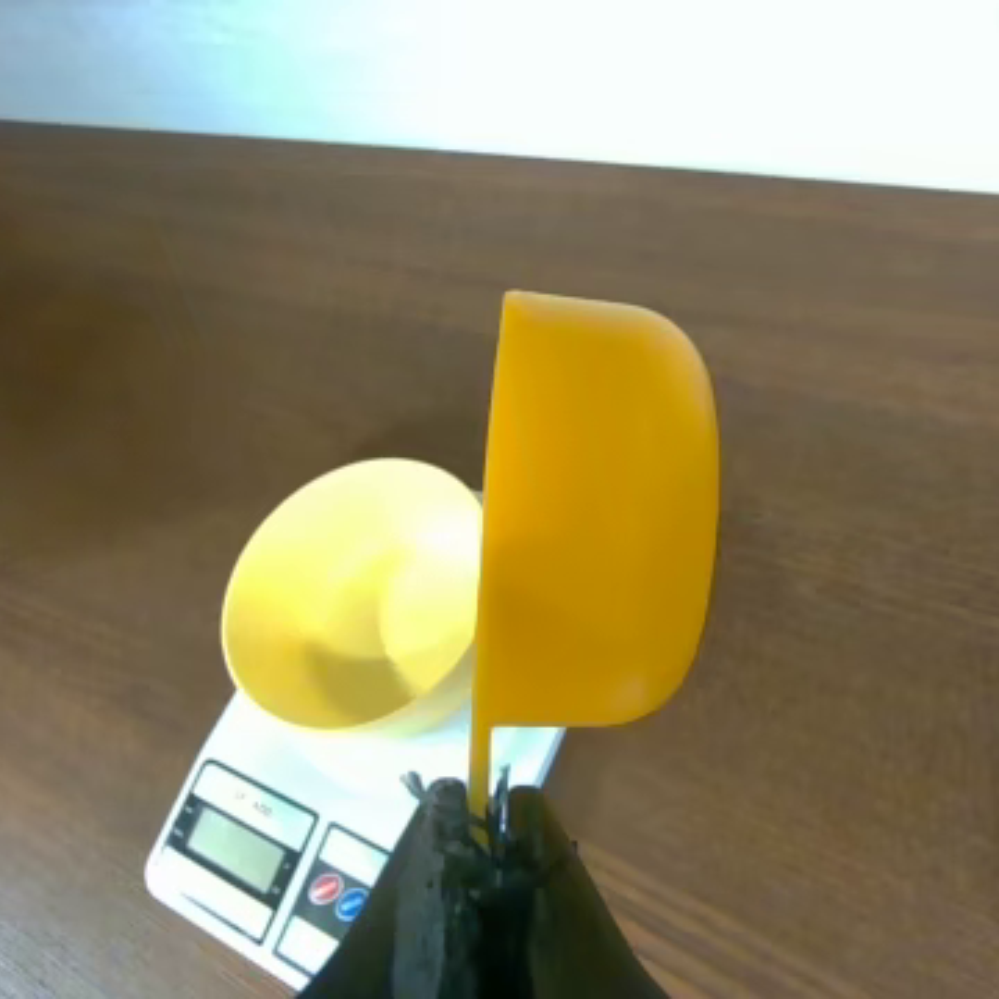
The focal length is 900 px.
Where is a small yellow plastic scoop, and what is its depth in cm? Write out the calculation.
Location: (600, 509)
Edge pixels: (588, 726), (611, 304)
Span in the image = sqrt((611 - 588)**2 + (726 - 304)**2) = 423 px
True span ~ 4.9 cm
Distance = focal length * true span / span in the image = 900 * 4.9 / 423 = 10.4 cm
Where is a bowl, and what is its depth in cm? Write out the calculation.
Location: (353, 586)
Edge pixels: (343, 732), (357, 463)
Span in the image = sqrt((357 - 343)**2 + (732 - 463)**2) = 269 px
True span ~ 11.3 cm
Distance = focal length * true span / span in the image = 900 * 11.3 / 269 = 37.8 cm
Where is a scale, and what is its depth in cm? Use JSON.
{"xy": [292, 808], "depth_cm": 38.7}
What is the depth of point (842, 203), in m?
0.502
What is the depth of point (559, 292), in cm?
53.1
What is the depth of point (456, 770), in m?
0.362
